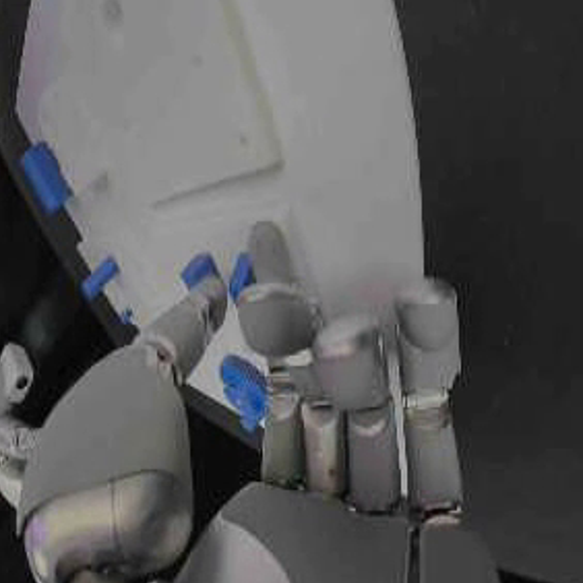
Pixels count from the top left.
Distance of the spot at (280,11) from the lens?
7.6 centimetres
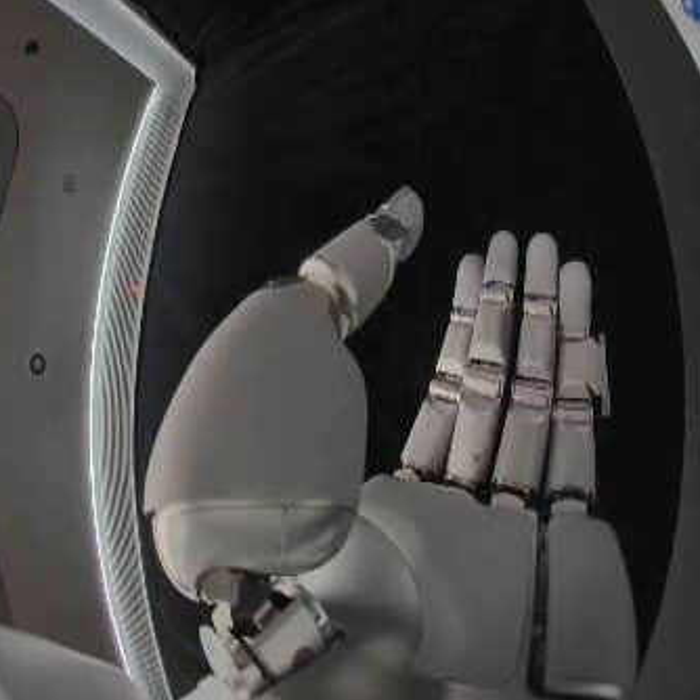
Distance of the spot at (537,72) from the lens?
45.7 centimetres
